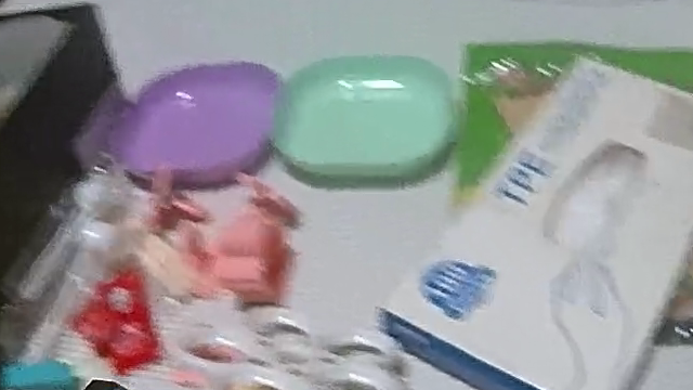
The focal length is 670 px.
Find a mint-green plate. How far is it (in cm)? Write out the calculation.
Pixel: (351, 118)
Edges: (275, 121), (454, 118)
Size in the image = sqrt((454 - 275)^2 + (121 - 118)^2) = 179 px
Physical size ≈ 13.3 cm
Distance from the camera = focal length * physical size / size in the image = 670 * 13.3 / 179 = 49.8 cm
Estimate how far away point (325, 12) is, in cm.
61.5
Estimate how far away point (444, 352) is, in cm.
33.0
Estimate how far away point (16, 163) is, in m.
0.35
